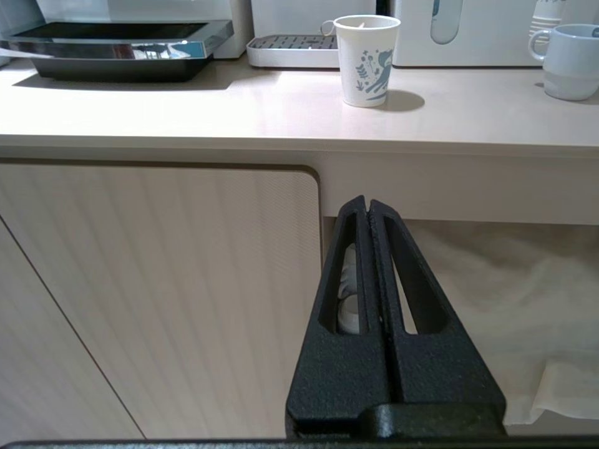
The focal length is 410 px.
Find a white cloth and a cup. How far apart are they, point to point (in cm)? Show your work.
White cloth: pixel (591, 304), depth ≈ 68.3 cm
Cup: pixel (579, 55), depth ≈ 46.5 cm
Difference across the image ≈ 36.1 cm
Depth difference = 68.3 - 46.5 = 21.8 cm
Total distance = √(difference across the image² + depth difference²) = √(36.1² + 21.8²) = 42.2 cm
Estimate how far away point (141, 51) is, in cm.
51.4
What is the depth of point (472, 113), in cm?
47.2
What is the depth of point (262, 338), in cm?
62.7
